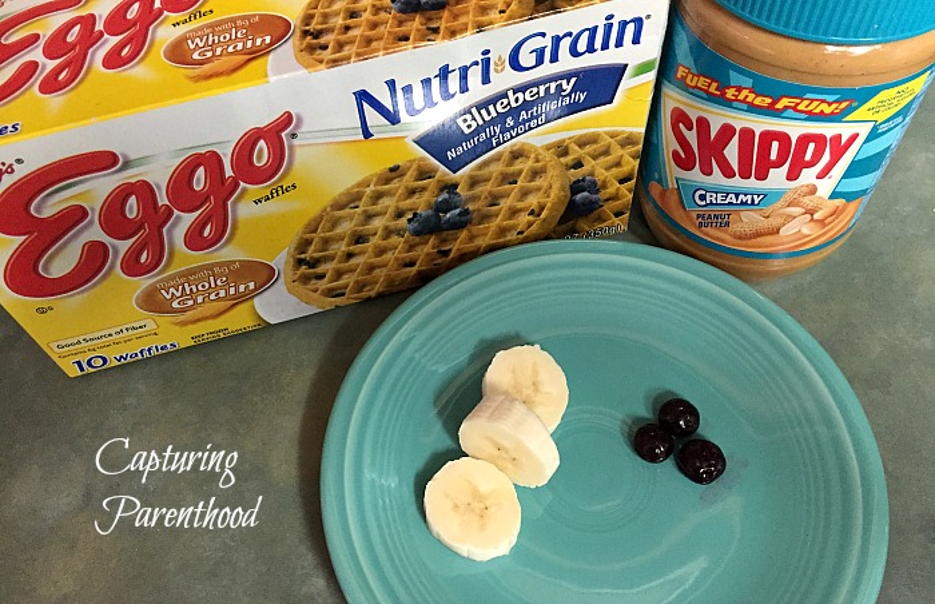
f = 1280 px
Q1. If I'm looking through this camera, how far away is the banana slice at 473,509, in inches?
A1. Close to 15.5in.

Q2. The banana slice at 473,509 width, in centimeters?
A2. Maybe 3.3cm.

